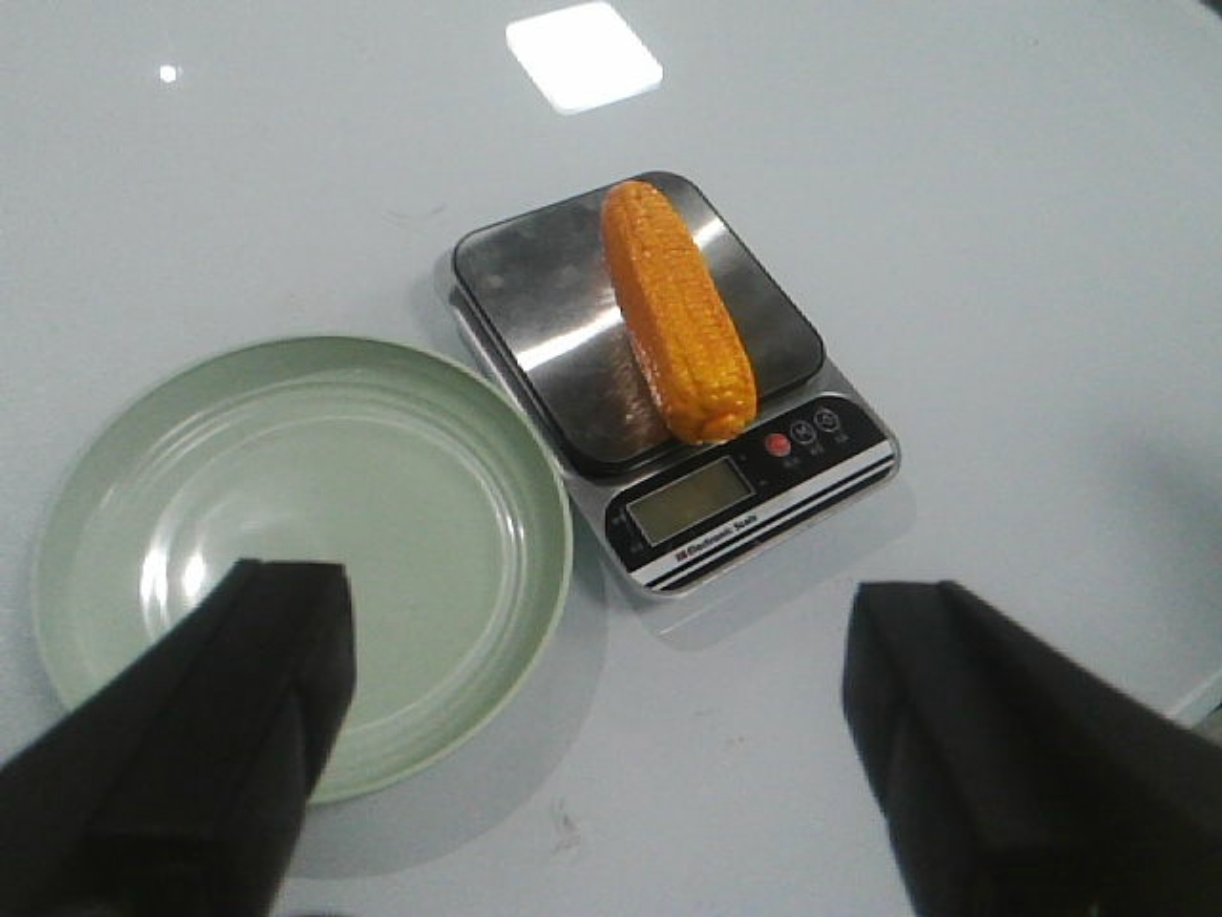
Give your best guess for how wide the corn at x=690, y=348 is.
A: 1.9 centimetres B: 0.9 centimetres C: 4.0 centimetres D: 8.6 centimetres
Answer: C
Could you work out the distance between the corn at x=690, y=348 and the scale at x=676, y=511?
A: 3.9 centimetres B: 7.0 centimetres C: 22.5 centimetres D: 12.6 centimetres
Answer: B
